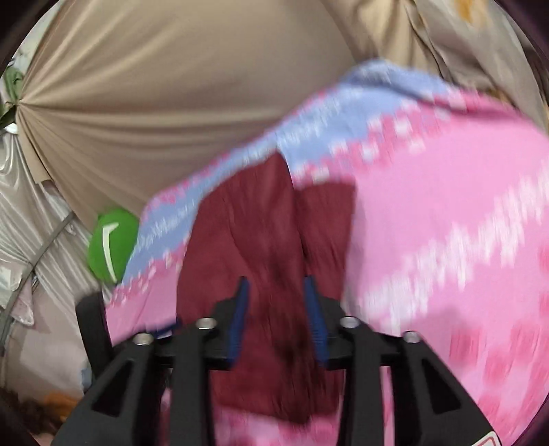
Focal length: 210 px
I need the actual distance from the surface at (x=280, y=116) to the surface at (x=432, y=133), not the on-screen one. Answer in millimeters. I'd say 474mm.
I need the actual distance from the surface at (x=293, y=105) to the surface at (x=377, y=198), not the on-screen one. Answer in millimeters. I'd say 472mm.
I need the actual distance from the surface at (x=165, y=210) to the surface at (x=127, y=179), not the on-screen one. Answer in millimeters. I'd say 236mm.
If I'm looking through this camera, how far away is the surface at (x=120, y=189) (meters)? 0.75m, roughly.
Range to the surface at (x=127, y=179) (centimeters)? 72cm.
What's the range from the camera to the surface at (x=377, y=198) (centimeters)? Depth: 30cm.
